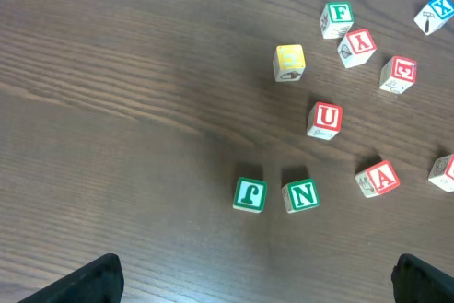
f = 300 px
sideways offset the yellow-topped cube located at column 288, row 63 vs gripper
Report lengths in cm. Right: 3.9 centimetres
sideways offset the block located at column 377, row 180 vs gripper
Report lengths in cm. Right: 13.2 centimetres
If we only count the gripper's forward direction, how far is the block located at column 377, row 180 from the fingertips (cm)? 21.1 centimetres
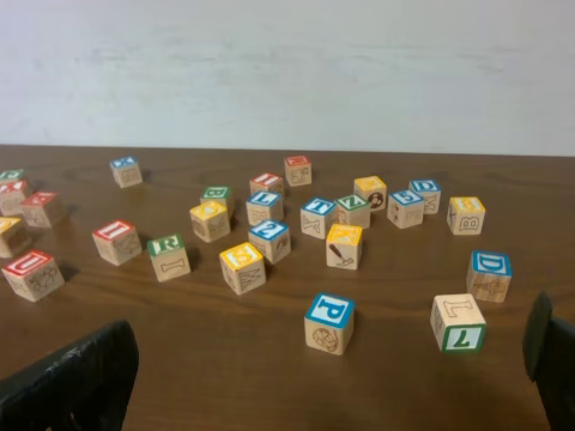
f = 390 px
sideways offset the yellow-faced cube located at column 241, row 259 vs gripper
Report lengths in cm. Left: 7.7 centimetres
sideways offset the yellow-topped cube located at column 345, row 235 vs gripper
Report lengths in cm. Right: 1.6 centimetres
If we only count the gripper's forward direction, how far is the yellow-topped cube located at column 345, row 235 from the fingertips (cm)? 25.7 centimetres
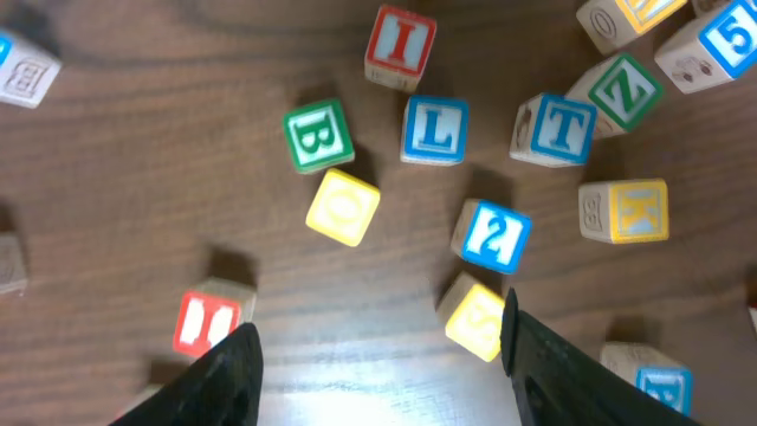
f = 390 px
sideways offset the yellow-faced cube located at column 471, row 308 vs gripper
Report lengths in cm. Right: 4.9 centimetres
sideways offset the block located at column 345, row 202 vs gripper
Report lengths in cm. Left: 1.5 centimetres
If we only count the gripper's forward direction, how far is the block located at column 345, row 202 from the fingertips (cm)? 10.4 centimetres
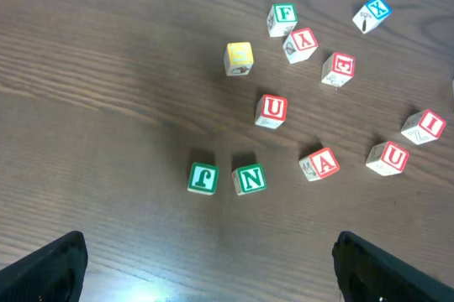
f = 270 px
sideways offset the block located at column 423, row 127 vs gripper
Report lengths in cm. Right: 27.6 centimetres
sideways offset the yellow-faced cube located at column 238, row 59 vs gripper
Report lengths in cm. Right: 3.9 centimetres
If we only count the gripper's forward direction, how far is the yellow-faced cube located at column 238, row 59 from the fingertips (cm)? 29.3 centimetres
